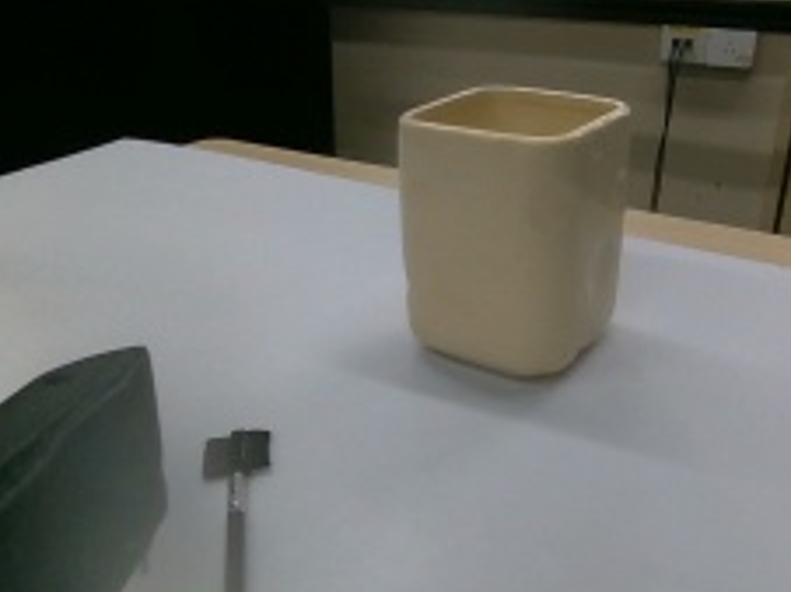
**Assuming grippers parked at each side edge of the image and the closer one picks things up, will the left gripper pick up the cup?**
no

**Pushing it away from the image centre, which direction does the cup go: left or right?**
right

